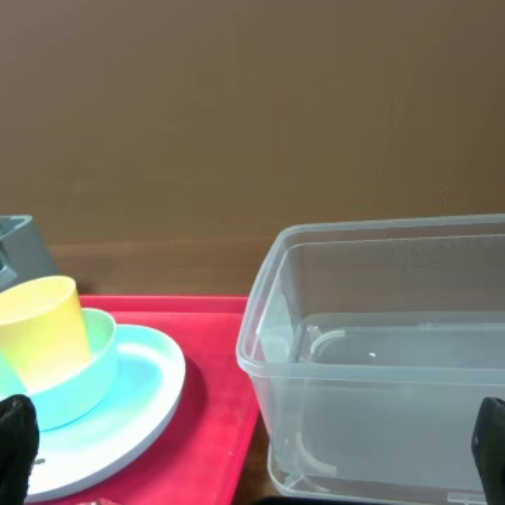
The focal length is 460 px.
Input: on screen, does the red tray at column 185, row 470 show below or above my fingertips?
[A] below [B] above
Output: [A] below
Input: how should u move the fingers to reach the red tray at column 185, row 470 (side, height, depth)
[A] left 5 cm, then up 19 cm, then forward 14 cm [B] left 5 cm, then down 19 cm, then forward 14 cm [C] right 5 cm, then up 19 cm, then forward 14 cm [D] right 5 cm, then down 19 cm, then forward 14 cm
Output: [B] left 5 cm, then down 19 cm, then forward 14 cm
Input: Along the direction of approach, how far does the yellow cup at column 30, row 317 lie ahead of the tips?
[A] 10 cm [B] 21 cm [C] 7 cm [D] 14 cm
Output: [B] 21 cm
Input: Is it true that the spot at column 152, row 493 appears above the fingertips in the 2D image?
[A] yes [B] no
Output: [B] no
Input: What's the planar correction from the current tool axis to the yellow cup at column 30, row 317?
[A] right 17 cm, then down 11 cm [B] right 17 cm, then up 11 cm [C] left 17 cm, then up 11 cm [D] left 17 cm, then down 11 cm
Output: [D] left 17 cm, then down 11 cm
